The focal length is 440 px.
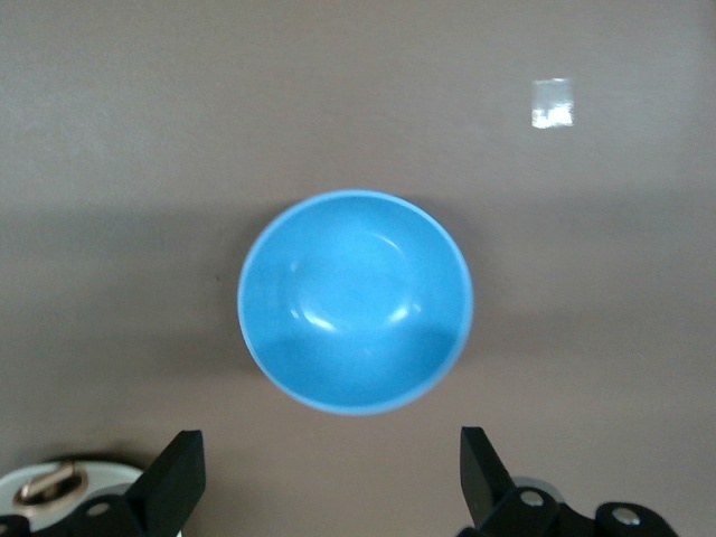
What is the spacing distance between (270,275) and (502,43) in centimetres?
20.7

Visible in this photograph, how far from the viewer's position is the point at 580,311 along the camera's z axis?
12.48 inches

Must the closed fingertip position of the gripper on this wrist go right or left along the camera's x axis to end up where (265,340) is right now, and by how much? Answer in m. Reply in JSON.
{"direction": "left", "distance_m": 0.047}

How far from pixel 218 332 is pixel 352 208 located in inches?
5.30

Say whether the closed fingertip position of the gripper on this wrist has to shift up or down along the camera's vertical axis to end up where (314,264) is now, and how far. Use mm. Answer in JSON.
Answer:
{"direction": "up", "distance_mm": 68}

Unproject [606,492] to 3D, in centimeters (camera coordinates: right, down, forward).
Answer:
(20.3, 18.1, 35.5)

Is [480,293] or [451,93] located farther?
[480,293]

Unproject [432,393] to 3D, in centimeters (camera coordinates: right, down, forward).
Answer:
(5.3, 9.0, 32.6)

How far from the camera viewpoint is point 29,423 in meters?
0.314

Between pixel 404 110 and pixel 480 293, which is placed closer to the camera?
pixel 404 110

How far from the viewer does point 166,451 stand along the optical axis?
13.3cm

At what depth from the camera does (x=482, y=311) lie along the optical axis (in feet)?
1.028

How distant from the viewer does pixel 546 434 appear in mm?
339

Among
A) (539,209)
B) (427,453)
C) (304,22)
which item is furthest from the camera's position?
(427,453)

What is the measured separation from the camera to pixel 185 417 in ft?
1.049

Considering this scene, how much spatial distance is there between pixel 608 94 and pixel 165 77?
0.935 ft

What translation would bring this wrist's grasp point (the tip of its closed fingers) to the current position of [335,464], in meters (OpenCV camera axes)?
(-0.010, 0.087, 0.172)

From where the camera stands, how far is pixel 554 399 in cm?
33.2

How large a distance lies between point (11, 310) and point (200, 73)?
20.7 cm

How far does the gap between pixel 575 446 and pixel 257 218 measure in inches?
11.88

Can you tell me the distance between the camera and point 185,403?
31.7 cm

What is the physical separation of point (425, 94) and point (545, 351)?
0.668 feet

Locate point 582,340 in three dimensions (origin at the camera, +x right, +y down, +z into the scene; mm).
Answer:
(165, 50, 322)

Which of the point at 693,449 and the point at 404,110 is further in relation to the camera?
the point at 693,449

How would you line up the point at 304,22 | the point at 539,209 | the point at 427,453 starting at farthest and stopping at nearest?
1. the point at 427,453
2. the point at 539,209
3. the point at 304,22

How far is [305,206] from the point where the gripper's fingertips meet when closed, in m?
0.123

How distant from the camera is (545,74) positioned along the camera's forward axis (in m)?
0.278
